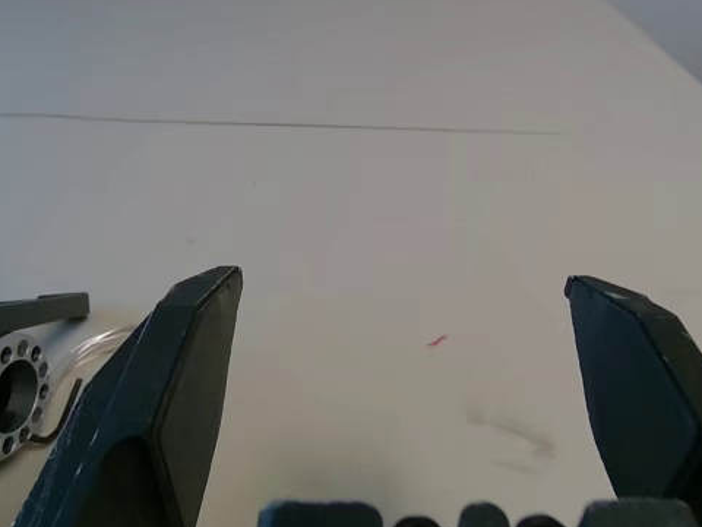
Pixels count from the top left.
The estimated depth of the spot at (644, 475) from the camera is 9.0 cm.
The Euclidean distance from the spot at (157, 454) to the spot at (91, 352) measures 17.1 cm.
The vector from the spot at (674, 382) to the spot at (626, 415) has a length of 1.5 cm.
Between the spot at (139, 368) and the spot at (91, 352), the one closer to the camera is the spot at (139, 368).
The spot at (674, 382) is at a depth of 8.3 cm.
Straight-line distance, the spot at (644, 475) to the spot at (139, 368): 8.0 cm.
